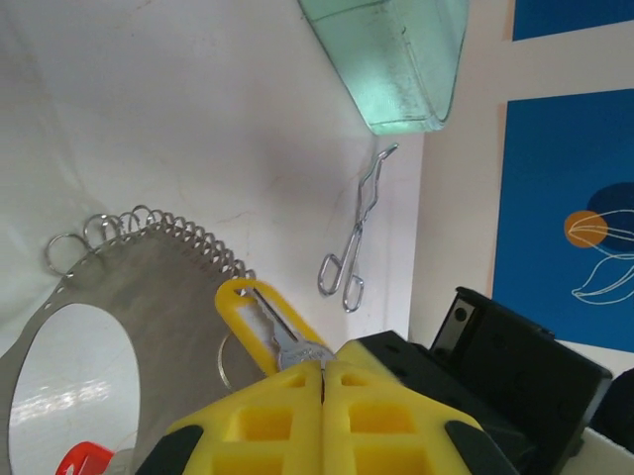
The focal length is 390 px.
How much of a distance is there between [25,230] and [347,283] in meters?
0.348

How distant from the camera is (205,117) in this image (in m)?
0.279

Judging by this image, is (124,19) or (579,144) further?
(579,144)

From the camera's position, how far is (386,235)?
582 millimetres

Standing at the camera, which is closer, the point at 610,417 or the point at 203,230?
the point at 610,417

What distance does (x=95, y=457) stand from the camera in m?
0.221

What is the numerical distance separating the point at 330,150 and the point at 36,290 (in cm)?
30.8

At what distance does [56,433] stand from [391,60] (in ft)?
1.311

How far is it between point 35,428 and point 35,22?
0.666ft

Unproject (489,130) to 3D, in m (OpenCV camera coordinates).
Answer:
(0.318, -0.198, 0.716)

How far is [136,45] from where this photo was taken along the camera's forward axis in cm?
23.0

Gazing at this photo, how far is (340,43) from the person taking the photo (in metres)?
0.386

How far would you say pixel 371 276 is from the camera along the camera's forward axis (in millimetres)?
546

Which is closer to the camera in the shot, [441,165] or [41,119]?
[41,119]

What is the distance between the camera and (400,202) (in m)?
0.622

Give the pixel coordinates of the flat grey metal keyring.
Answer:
(168, 287)

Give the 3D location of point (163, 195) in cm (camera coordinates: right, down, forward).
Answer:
(-10.1, -2.7, 25.4)

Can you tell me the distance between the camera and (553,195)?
0.661m
